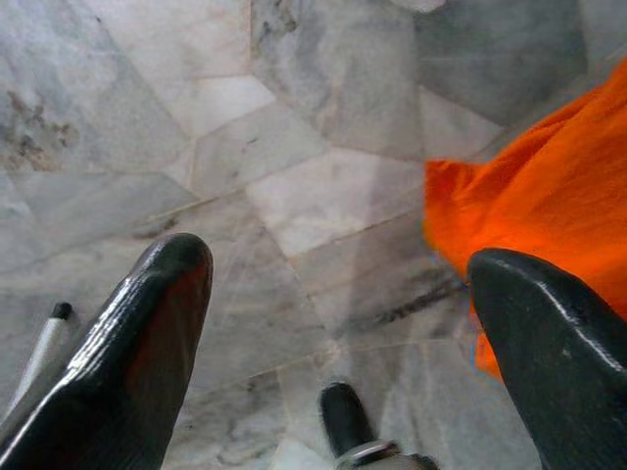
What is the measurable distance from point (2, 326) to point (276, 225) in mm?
513

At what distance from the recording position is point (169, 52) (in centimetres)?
75.9

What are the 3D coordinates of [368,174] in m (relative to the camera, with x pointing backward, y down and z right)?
(-0.707, -0.105, 0.096)

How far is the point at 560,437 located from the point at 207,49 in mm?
829

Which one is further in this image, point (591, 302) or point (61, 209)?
point (61, 209)

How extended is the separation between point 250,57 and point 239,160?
0.671 ft

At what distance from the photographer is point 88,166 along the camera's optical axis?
2.397 ft

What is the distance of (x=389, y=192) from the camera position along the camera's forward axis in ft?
2.298

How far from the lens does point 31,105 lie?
2.478ft

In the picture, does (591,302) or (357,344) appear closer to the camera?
(591,302)

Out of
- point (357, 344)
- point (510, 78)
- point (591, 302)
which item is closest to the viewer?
point (591, 302)

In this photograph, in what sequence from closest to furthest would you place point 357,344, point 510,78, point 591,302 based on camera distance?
point 591,302 → point 357,344 → point 510,78

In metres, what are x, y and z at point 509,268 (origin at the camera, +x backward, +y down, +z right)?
(-0.083, 0.007, 0.041)

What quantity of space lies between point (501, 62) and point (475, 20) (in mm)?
99

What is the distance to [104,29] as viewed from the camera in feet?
2.538

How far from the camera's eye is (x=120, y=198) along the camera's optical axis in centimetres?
71.8

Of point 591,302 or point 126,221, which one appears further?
point 126,221

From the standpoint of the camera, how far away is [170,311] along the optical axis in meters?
0.071

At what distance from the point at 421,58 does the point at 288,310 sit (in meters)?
0.529

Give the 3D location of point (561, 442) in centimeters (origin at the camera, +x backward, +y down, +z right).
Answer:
(-6.7, 3.6, 4.2)

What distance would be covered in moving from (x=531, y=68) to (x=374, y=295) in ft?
1.852

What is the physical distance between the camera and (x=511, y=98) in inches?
29.90

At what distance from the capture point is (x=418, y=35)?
751 mm
